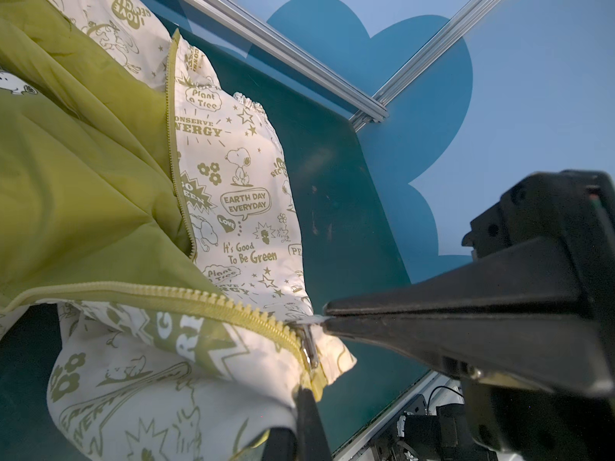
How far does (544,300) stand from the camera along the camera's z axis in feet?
0.262

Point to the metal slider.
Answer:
(308, 348)

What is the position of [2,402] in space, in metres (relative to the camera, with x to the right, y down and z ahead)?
(-0.235, 0.122, 0.174)

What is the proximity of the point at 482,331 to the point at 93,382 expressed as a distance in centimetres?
19.8

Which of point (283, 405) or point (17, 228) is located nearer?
point (283, 405)

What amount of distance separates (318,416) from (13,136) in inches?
10.87

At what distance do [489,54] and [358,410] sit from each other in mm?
777

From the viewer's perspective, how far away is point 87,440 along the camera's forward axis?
0.122 meters

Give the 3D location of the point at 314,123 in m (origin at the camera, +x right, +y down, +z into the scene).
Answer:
(0.016, -0.251, 0.694)

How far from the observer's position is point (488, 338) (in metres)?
0.079

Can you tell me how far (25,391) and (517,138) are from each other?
0.873 meters

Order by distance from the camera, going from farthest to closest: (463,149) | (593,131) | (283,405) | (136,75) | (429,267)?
(429,267)
(463,149)
(593,131)
(136,75)
(283,405)

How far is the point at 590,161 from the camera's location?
548mm

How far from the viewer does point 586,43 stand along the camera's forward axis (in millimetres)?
560

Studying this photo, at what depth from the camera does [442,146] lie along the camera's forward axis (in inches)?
28.50

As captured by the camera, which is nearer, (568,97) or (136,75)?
(136,75)

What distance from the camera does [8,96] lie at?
0.201 m

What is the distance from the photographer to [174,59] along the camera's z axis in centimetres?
34.3

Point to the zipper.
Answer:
[210,298]
